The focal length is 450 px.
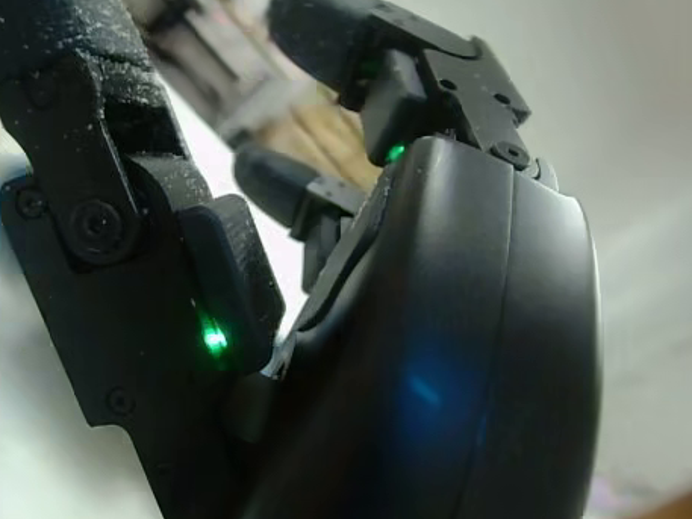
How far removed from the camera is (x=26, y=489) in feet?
0.471

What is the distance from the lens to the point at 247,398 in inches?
2.96

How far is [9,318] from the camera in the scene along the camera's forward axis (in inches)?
6.79

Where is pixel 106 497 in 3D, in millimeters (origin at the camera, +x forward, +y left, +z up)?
(171, 94, -95)

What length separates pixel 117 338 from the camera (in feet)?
0.227

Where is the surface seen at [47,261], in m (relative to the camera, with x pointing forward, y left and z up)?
(0.066, 0.047, 0.000)

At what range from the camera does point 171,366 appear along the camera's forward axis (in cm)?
7.1

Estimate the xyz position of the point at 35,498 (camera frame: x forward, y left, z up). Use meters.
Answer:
(0.145, 0.107, -0.083)

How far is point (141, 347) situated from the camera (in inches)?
2.75

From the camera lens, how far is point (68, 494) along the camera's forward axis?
15.7cm

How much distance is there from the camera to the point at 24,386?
162 millimetres

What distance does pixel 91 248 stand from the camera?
6.4 cm
